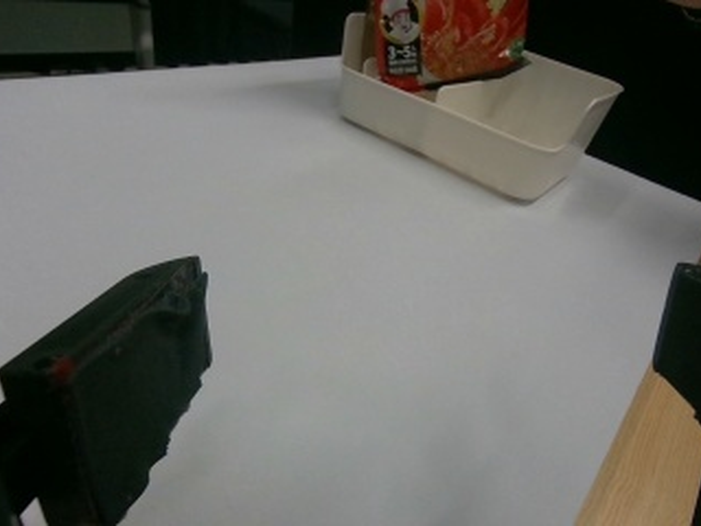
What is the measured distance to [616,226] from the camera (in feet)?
1.276

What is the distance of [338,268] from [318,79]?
14.15 inches

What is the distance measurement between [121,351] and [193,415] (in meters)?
0.133

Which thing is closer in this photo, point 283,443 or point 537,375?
point 283,443

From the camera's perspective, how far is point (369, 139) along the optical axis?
44.2cm

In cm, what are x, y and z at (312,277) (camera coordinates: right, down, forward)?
(-2.1, 0.8, 26.7)

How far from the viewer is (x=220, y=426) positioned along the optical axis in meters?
0.186

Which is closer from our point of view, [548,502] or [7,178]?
[548,502]

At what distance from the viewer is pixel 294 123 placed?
0.439 m

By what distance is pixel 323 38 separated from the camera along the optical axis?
57.92 inches

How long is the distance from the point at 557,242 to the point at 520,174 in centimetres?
6.3

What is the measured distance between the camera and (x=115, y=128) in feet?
1.218

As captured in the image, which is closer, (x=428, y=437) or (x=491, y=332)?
(x=428, y=437)

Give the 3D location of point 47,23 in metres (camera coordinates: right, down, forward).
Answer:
(-0.921, -0.732, 1.519)

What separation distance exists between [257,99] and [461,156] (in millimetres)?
212

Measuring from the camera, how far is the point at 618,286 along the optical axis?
1.030 feet

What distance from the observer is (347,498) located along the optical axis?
6.71 inches
